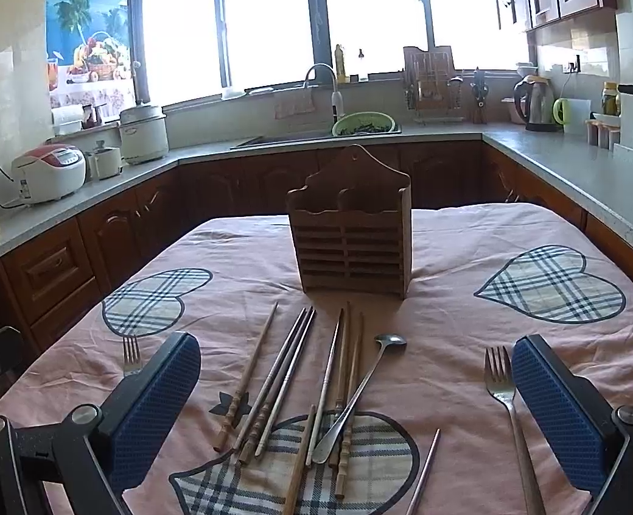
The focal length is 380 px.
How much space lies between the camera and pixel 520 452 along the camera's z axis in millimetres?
217

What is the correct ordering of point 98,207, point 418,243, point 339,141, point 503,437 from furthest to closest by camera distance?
point 339,141 → point 98,207 → point 418,243 → point 503,437

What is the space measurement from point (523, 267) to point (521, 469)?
309 mm

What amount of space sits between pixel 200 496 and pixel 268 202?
4.799 ft

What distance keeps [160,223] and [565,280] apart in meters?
1.506

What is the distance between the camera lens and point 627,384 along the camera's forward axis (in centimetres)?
22.4

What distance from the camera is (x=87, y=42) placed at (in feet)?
5.285

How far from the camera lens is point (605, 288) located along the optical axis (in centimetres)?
35.3

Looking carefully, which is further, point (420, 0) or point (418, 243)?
point (420, 0)

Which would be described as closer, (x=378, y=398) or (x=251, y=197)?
(x=378, y=398)

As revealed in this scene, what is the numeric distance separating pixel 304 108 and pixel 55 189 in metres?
1.337

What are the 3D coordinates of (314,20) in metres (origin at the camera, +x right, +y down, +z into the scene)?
(-0.040, -1.356, 1.853)

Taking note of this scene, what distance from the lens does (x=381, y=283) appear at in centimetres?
44.7

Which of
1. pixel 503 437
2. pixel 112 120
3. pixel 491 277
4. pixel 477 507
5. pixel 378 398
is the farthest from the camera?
pixel 112 120

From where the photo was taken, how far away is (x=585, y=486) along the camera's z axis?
56 millimetres

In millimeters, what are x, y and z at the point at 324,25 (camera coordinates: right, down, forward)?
(21, -1318, 1856)

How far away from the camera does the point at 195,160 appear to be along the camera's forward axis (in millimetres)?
1616

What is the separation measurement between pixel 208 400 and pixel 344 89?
1.851 metres

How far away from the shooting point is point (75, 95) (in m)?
1.599

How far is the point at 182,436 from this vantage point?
283 millimetres

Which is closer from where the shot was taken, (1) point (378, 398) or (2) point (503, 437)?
(2) point (503, 437)

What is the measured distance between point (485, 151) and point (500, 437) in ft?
4.259

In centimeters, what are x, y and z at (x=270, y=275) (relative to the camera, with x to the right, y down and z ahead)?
(-6.6, 2.6, 53.7)
